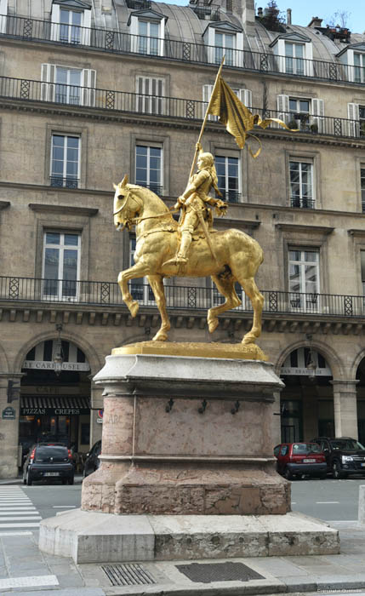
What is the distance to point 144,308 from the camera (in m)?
29.2

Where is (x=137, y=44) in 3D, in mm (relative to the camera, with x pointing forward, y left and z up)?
(33219, 2216, 12438)

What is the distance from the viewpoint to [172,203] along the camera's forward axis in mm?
31391

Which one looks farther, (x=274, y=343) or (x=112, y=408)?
(x=274, y=343)

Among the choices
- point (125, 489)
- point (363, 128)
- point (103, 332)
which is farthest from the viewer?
point (363, 128)

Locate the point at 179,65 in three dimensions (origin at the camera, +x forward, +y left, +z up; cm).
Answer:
(3319, 13, 1138)

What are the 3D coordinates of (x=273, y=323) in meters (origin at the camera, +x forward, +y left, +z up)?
(31.09, -4.19, -1.15)

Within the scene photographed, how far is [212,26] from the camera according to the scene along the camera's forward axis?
34.8 m

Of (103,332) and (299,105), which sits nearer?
(103,332)

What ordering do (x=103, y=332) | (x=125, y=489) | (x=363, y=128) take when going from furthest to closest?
(x=363, y=128)
(x=103, y=332)
(x=125, y=489)

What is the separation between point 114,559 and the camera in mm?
7812

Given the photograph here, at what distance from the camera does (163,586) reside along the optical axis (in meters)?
6.90

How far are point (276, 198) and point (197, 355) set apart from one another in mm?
24288

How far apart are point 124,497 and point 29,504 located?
887 centimetres

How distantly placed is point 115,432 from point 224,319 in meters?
21.2

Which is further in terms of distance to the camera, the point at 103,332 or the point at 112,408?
the point at 103,332

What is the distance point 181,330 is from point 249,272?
752 inches

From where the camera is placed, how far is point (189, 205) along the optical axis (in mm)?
10789

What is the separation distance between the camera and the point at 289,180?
3353 centimetres

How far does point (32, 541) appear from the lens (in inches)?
367

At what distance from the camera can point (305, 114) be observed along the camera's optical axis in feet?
113

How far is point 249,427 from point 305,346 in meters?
22.8

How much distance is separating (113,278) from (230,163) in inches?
333
